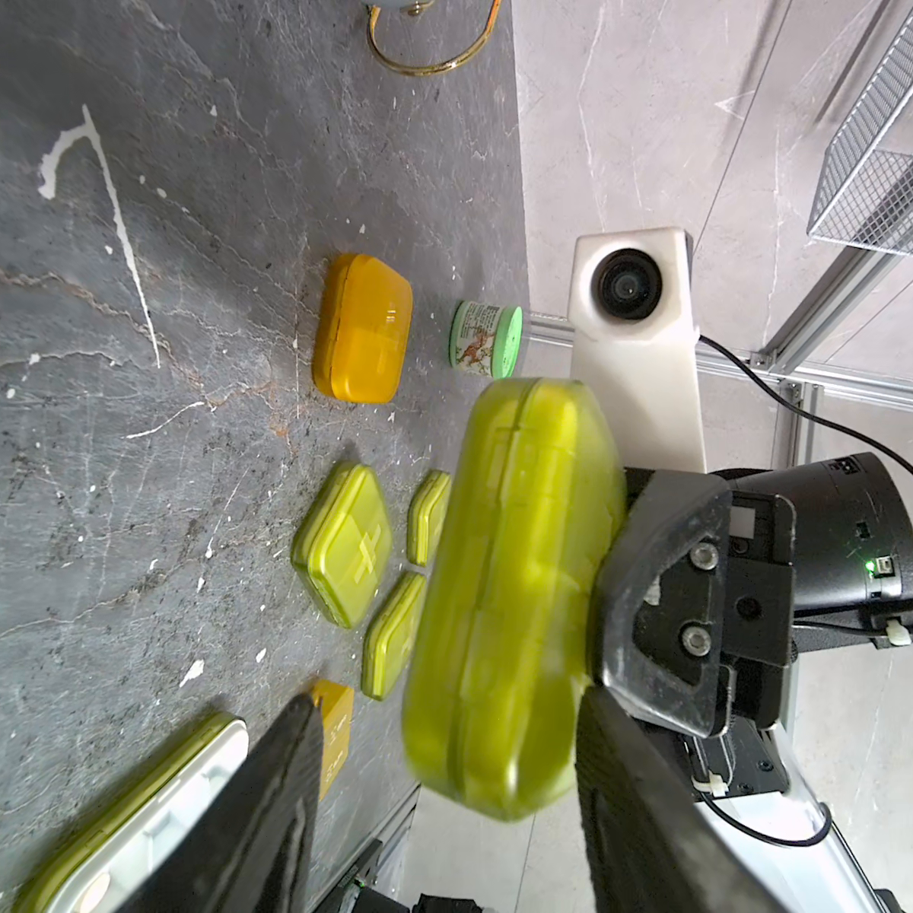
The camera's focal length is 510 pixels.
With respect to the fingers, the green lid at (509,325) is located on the right.
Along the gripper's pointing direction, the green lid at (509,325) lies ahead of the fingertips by 0.375 metres.
